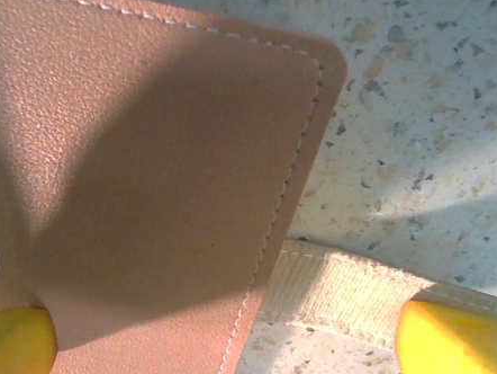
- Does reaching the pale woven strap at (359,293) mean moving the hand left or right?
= right
